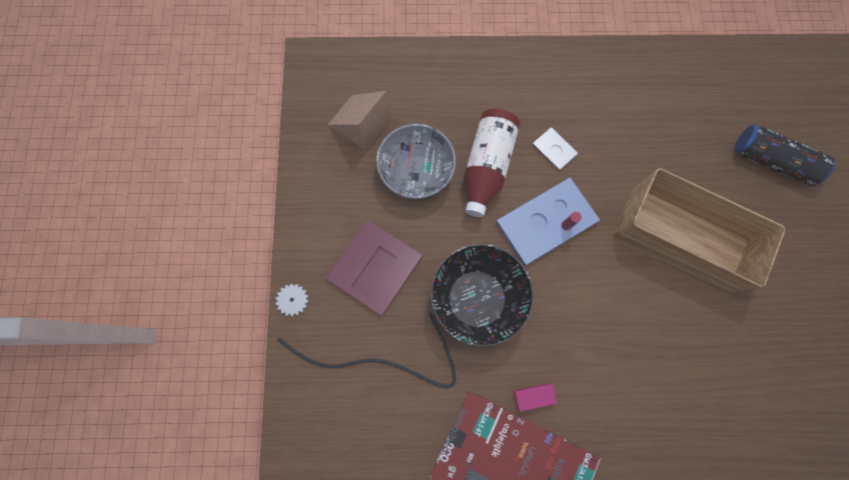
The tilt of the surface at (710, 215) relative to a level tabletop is 89°.
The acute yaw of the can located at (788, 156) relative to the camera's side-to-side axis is 27°.
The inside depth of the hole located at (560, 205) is 5 mm.
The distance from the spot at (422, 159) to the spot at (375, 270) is 203 mm.
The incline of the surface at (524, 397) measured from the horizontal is 0°.
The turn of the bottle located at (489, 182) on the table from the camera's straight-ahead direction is 15°.
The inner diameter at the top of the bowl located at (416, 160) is 118 mm.
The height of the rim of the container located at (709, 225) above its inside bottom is 82 mm.
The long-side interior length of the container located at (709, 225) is 197 mm.
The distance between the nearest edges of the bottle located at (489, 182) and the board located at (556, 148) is 35 mm.
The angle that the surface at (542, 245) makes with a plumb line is 90°.
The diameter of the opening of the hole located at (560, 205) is 20 mm.
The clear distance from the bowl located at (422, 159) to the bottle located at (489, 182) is 18 mm.
